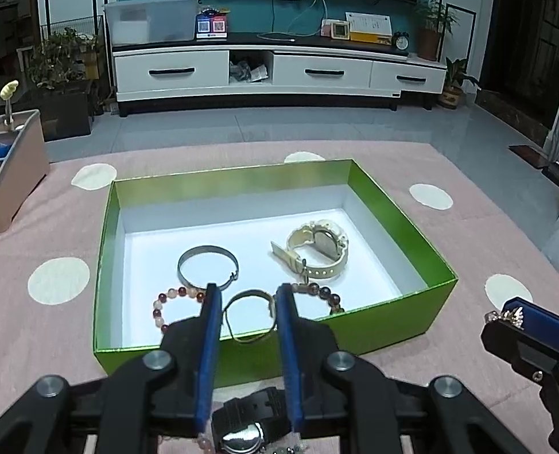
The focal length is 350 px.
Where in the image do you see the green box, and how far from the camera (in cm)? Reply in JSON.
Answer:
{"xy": [391, 322], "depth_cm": 26.3}

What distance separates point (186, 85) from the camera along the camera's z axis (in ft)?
5.549

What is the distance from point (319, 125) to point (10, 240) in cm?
164.6

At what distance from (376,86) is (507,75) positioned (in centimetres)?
153.4

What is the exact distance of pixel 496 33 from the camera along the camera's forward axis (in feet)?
7.023

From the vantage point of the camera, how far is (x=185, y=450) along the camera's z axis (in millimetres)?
209

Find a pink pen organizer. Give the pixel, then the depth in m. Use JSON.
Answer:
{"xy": [6, 185], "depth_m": 0.351}

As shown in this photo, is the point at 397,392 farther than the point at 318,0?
No

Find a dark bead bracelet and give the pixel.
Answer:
[327,295]

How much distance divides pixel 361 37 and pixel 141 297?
2.214m

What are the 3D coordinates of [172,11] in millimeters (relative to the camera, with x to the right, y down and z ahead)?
(-511, -1064, 1447)

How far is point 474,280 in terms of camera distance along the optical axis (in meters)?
0.366

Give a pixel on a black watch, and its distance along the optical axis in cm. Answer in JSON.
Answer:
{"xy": [247, 420], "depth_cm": 18.2}

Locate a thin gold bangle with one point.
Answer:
(246,336)

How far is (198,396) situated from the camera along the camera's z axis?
0.073 metres

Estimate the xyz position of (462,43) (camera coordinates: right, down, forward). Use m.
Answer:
(1.453, -1.368, 2.194)

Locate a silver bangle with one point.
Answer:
(181, 262)

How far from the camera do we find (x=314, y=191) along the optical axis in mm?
419

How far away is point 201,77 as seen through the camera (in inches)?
66.36

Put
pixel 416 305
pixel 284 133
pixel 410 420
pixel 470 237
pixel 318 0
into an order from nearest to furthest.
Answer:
1. pixel 410 420
2. pixel 416 305
3. pixel 470 237
4. pixel 284 133
5. pixel 318 0

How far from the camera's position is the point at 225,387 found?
0.832ft

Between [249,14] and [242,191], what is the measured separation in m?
1.872

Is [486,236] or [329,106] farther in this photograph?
[329,106]
